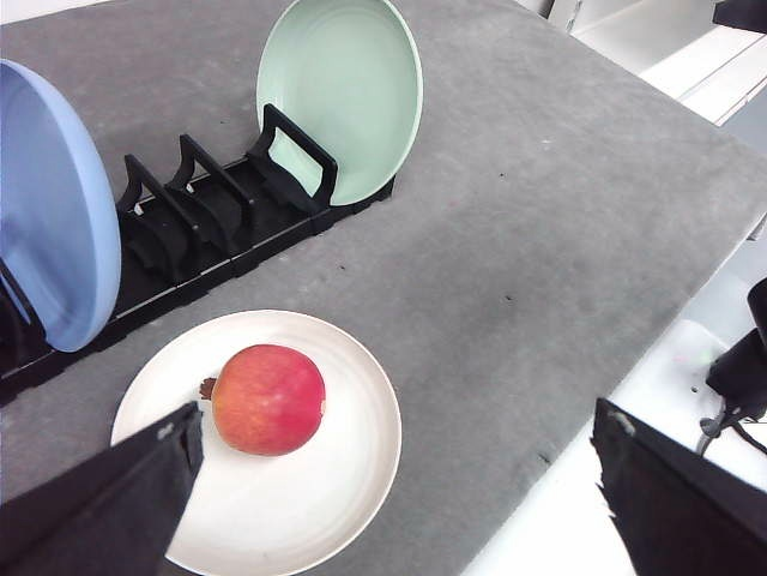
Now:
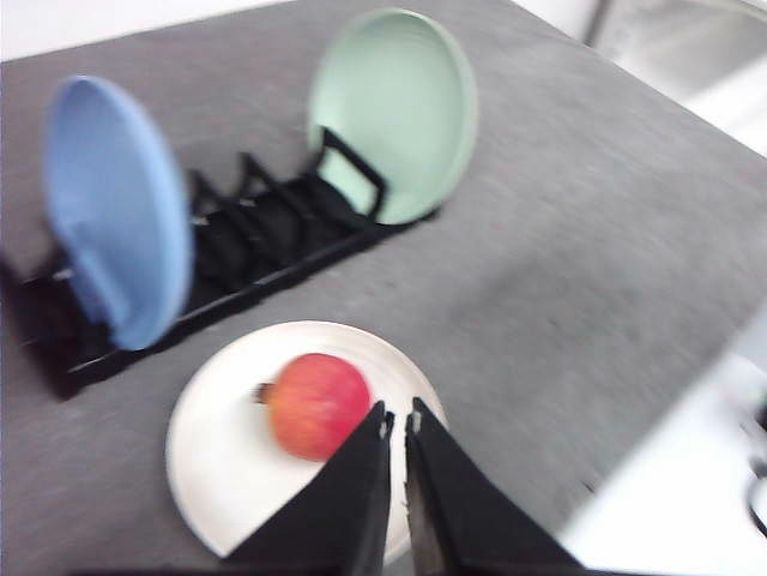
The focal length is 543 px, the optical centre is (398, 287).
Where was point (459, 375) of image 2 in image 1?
[415, 356]
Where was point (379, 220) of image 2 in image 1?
[330, 201]
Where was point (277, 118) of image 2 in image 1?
[219, 98]
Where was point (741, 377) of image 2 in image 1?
[692, 340]
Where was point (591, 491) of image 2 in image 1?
[547, 462]
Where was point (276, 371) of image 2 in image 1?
[224, 365]
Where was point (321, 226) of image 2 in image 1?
[269, 210]
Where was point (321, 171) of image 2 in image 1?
[270, 151]
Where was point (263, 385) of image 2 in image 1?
[208, 381]
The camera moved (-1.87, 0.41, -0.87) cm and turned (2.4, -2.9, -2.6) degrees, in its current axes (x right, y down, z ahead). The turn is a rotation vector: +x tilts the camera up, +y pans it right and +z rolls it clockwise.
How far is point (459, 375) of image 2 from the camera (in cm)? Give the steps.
Same point in image 1: (415, 356)
Lens distortion: small
Corrected for the turn = (415, 356) rotated by (-2.4, 2.9, 2.6) degrees = (439, 381)
Shift in x = 439 - 459 = -20 px
Pixels from centre = 439 - 398 = 41 px
Depth = (focal length * move right - pixels from centre * move ahead) / shift = (543 * (-1.87) - 41 * (-0.87)) / (-20) = (-1015.41 - (-35.67)) / (-20) = -979.74 / (-20) = 49.0 cm
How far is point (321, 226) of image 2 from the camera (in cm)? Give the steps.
Same point in image 1: (269, 210)
Lens distortion: small
Corrected for the turn = (269, 210) rotated by (-2.4, 2.9, 2.6) degrees = (301, 229)
Shift in x = 301 - 321 = -20 px
Pixels from centre = 301 - 398 = -97 px
Depth = (focal length * move right - pixels from centre * move ahead) / shift = (543 * (-1.87) - (-97) * (-0.87)) / (-20) = (-1015.41 - 84.39) / (-20) = -1099.8 / (-20) = 55.0 cm
